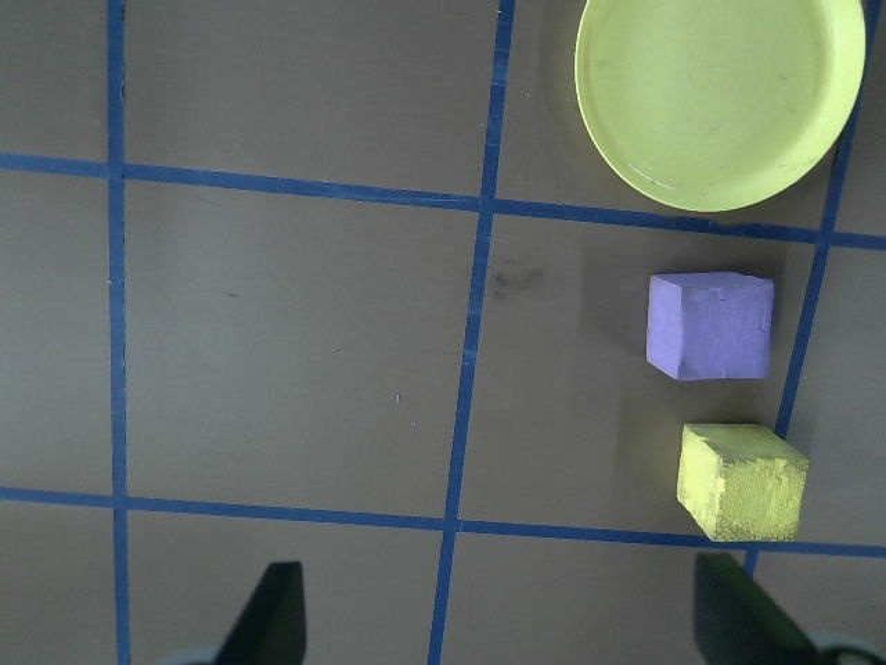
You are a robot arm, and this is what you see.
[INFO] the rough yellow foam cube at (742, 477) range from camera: 41.7 centimeters
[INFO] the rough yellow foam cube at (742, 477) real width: 8.5 centimeters
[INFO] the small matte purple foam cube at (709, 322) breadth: 7.5 centimeters
